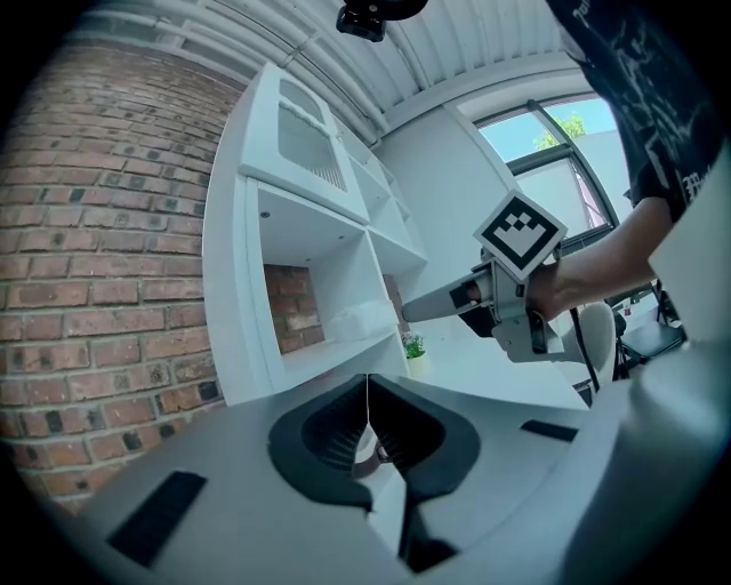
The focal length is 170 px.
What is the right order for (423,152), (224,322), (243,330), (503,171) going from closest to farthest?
1. (243,330)
2. (224,322)
3. (503,171)
4. (423,152)

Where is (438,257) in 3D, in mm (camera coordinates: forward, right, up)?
(1019, 457, 209)

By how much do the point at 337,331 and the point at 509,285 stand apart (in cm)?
26.4

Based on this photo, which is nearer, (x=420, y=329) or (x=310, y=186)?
(x=310, y=186)

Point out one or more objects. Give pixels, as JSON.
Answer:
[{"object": "shirt", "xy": [640, 104]}]

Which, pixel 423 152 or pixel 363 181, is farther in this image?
pixel 423 152

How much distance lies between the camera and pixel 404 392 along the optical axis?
0.253 ft

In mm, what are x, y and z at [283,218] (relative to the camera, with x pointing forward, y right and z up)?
(262, -135, 121)

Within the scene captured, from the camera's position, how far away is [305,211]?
26.3 centimetres

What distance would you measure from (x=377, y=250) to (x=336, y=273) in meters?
0.214

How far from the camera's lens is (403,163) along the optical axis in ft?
4.094

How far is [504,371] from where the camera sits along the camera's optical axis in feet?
2.547

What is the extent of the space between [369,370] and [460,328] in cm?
74.9

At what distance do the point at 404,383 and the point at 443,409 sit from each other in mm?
30

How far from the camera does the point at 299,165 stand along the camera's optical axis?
24.9 centimetres

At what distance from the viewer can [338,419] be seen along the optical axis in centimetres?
7.5

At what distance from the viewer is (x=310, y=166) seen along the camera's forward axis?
0.902 feet

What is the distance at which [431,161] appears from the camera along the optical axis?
1.144m
